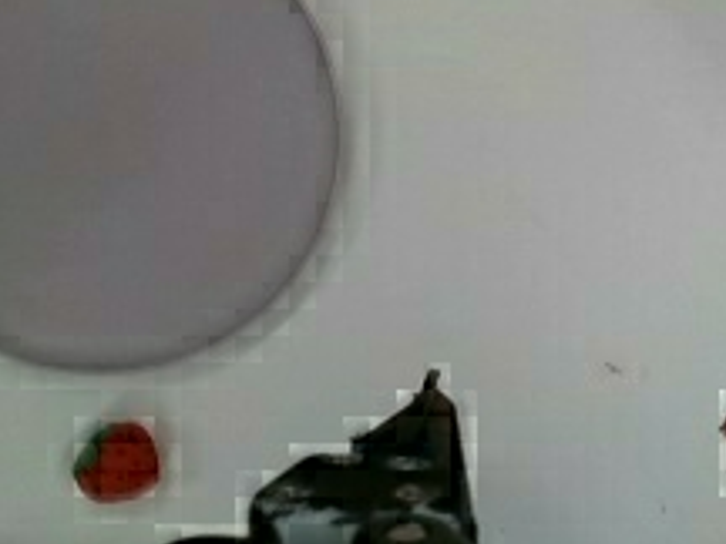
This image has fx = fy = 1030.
So how far is the spot at 368,542 from the spot at 714,394 (cm)?
=> 46.5
How far does the camera sit from the spot at 368,542 (cm)?
=> 10.8
What's the range from the camera to the spot at 448,189 (cm)?
=> 54.3
Are the camera and the spot at 519,280 separated by more than 130 centimeters? (yes/no)
=> no
How much distance separates the camera from the spot at 132,240 (cm)?
=> 54.2
what is distance of the spot at 327,290 to the camera
[cm]
=> 54.7
Please tell me the depth of the spot at 576,203 as seen from the camera. [cm]
=> 54.0
Looking at this photo, what's the depth of the spot at 714,394 (cm)?
=> 53.5
